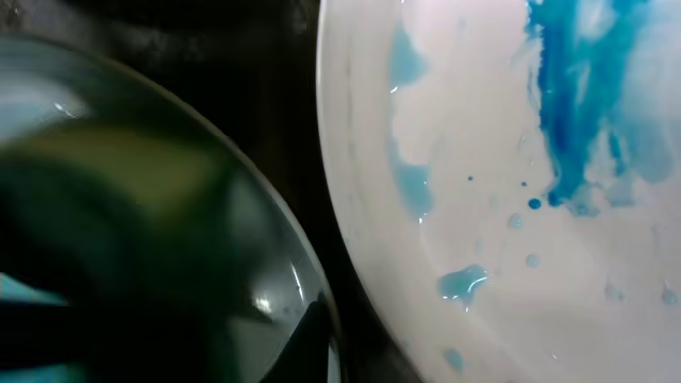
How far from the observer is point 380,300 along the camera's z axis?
99 millimetres

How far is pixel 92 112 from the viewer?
10.5 cm

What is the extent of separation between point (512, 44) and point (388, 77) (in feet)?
0.10

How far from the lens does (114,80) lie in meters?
0.10

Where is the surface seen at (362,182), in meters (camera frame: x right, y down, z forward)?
(0.007, -0.002, 0.095)

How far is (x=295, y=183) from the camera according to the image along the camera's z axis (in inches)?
3.89

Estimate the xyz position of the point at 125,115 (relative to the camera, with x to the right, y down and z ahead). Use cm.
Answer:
(-6.4, -2.3, 10.4)

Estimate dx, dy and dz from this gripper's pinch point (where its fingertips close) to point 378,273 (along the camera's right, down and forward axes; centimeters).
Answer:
(1.2, -1.1, 0.4)

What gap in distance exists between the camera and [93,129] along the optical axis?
10.6cm

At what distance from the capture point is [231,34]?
92 mm

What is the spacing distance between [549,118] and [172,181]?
10.4 centimetres

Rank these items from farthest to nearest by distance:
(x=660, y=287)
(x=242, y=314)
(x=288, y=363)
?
(x=242, y=314), (x=660, y=287), (x=288, y=363)

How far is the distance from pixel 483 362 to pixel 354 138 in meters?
0.07

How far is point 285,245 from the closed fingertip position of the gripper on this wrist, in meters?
0.03

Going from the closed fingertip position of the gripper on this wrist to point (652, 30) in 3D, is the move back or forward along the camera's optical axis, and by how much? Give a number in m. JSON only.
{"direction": "back", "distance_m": 0.020}

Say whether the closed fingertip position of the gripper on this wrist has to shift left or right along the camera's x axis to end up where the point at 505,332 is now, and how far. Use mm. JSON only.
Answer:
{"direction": "right", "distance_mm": 47}

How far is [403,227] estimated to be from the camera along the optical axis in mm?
96

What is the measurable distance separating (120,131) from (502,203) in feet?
0.37

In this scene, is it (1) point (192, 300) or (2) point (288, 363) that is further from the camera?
(1) point (192, 300)

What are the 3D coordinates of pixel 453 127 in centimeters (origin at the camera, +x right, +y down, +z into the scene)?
(2.9, -1.6, 8.6)

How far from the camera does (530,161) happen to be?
0.277 feet

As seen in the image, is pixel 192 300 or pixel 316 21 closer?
pixel 316 21

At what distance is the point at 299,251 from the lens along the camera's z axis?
0.10 metres

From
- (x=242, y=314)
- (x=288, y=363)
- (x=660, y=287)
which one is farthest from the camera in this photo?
(x=242, y=314)

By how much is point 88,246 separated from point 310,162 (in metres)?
0.08

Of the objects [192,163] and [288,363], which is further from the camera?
[192,163]

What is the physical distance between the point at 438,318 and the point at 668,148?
0.226 feet
